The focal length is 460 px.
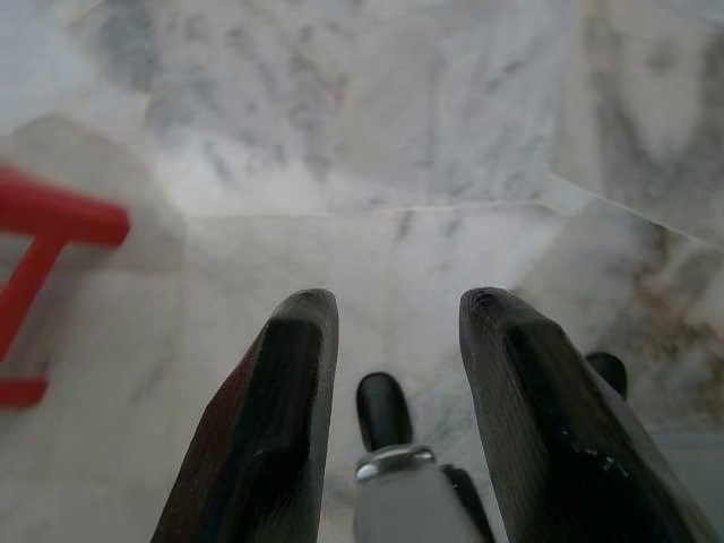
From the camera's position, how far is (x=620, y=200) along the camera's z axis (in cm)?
67.8

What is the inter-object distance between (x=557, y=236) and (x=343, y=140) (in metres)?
0.351

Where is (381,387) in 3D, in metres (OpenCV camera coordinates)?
(0.024, 0.163, 0.658)

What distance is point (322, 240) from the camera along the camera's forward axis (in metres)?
0.698

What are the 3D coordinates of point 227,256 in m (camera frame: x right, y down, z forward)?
(-0.210, -0.026, 0.708)

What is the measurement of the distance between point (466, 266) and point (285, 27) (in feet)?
1.572

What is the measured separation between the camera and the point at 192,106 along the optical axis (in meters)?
0.740

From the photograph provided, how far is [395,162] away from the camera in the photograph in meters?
0.703

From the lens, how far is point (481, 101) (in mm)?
704

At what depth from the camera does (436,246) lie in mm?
686

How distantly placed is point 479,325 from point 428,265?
600 mm

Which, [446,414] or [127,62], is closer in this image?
[446,414]

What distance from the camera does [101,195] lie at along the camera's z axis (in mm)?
744

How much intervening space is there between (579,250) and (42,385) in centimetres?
86.3

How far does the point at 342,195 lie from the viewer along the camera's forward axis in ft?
2.306

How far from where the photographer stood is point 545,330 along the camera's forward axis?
0.241 ft

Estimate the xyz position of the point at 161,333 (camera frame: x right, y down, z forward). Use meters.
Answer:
(-0.314, 0.093, 0.713)

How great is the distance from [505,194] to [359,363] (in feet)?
1.086

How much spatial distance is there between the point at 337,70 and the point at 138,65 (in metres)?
0.335
